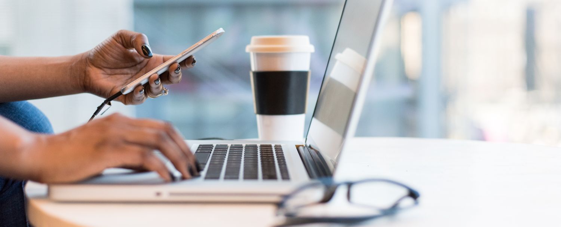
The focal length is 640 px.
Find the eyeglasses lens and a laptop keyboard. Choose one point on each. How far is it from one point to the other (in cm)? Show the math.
Eyeglasses lens: at (380, 195), depth ≈ 58.1 cm
Laptop keyboard: at (243, 162), depth ≈ 62.3 cm
Difference in the image plane ≈ 13.0 cm
Depth difference = 62.3 - 58.1 = 4.2 cm
Total distance = sqrt(difference in the image plane^2 + depth difference^2) = sqrt(13.0^2 + 4.2^2) = 13.7 cm
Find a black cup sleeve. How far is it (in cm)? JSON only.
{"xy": [280, 92], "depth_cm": 89.6}
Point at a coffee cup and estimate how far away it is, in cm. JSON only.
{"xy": [280, 85], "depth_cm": 89.3}
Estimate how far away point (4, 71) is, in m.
0.858
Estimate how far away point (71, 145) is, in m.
0.549
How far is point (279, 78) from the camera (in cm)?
89.0
